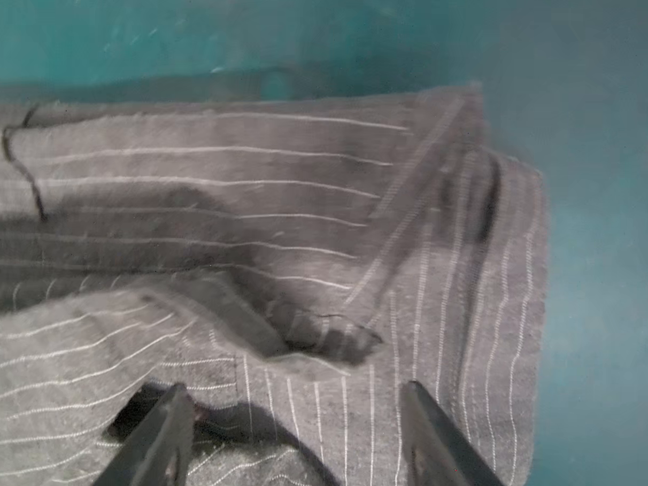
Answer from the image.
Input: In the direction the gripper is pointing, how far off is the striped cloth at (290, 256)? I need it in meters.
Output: 0.053
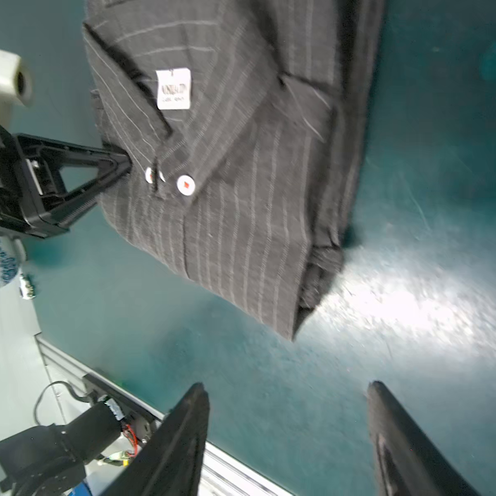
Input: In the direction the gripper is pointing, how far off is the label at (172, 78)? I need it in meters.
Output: 0.145
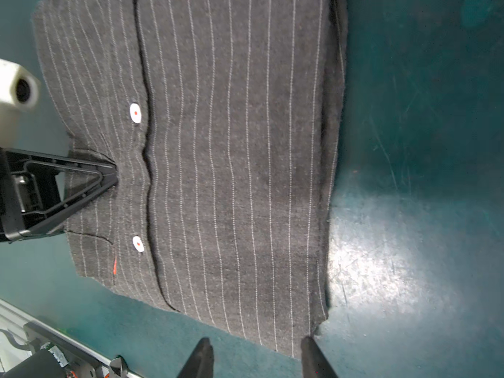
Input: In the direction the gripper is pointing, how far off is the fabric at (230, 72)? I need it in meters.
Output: 0.101
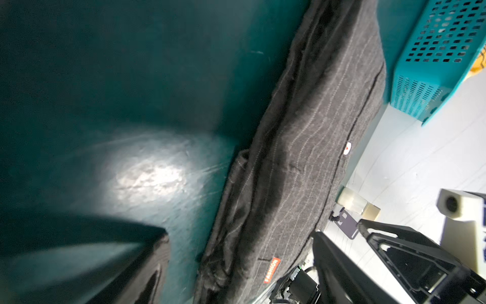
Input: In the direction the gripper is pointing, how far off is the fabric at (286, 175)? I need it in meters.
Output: 0.020
